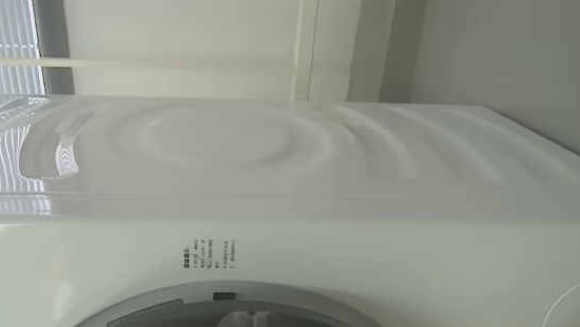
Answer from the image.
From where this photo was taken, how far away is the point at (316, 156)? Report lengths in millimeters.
About 631mm.
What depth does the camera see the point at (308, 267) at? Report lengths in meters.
About 0.477m.
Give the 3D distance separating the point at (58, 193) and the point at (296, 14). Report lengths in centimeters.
About 101.1cm.
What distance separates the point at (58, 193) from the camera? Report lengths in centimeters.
About 46.4cm.
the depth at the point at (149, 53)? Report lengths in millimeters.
About 1350mm.
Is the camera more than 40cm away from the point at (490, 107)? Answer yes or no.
Yes.
